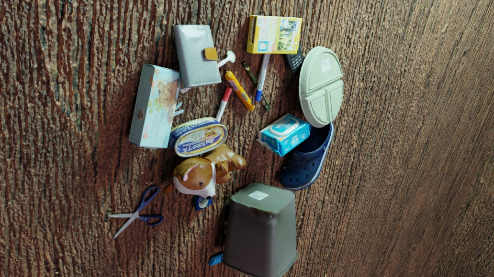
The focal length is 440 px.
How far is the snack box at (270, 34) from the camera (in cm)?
107.7
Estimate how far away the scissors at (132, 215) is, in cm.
110.8
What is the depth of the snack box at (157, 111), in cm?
95.3
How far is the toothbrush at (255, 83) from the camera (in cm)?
115.5
